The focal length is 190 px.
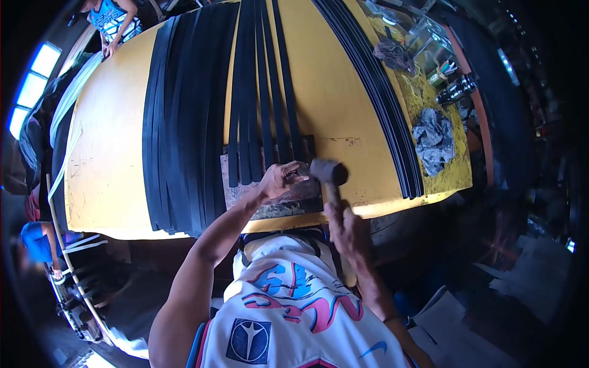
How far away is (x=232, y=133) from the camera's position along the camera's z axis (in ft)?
1.87

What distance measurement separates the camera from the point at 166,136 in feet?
1.76

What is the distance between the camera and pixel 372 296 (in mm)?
346

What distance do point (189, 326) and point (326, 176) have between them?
33.1cm

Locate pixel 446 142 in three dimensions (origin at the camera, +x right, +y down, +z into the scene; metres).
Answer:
(0.592, -0.198, 0.520)

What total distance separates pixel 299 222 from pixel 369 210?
0.801 ft

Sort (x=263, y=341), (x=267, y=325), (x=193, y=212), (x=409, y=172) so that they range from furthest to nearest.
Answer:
(x=409, y=172) > (x=193, y=212) > (x=267, y=325) > (x=263, y=341)

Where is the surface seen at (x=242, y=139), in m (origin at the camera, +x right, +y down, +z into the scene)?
(-0.153, -0.172, 0.563)

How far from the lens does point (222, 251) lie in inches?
15.52

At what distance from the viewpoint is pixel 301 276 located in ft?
1.16

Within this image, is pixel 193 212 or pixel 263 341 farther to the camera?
pixel 193 212

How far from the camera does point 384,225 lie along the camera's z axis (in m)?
1.41

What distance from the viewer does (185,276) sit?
10.72 inches

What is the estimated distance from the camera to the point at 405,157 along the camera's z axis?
59.2 centimetres

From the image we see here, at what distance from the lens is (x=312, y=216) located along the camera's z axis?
607 millimetres

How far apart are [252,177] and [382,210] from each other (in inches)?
17.97

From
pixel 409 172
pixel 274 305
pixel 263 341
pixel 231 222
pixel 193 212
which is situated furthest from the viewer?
pixel 409 172

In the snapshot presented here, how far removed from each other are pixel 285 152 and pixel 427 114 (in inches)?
24.43

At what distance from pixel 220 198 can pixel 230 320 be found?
16.32 inches

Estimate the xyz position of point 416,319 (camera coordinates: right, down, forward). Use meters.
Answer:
(0.624, 0.622, 0.622)

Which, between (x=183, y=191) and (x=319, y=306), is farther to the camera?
(x=183, y=191)

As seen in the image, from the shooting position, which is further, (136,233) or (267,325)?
(136,233)

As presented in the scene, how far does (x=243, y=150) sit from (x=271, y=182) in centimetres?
16.2
